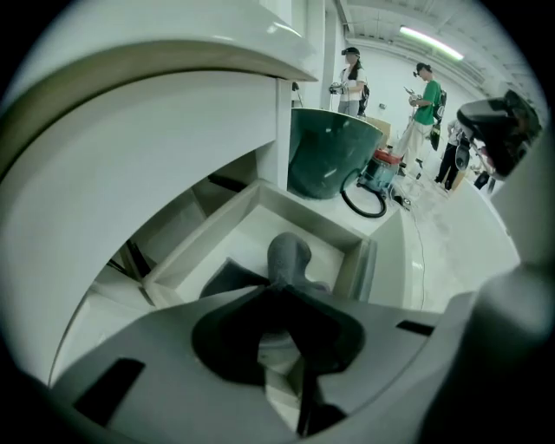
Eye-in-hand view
depth from camera for the surface at (x=381, y=174)
Answer in cm. Tell me briefly. Approximately 101.4 centimeters.
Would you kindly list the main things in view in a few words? Gripper, drawer, large round bin, people, hose, ceiling light
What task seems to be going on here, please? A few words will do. Reaching a gripper into an open drawer
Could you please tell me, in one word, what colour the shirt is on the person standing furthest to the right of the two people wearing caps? Green
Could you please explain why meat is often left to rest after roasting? Resting lets the juices settle back through the meat, so it stays moist when it is sliced.
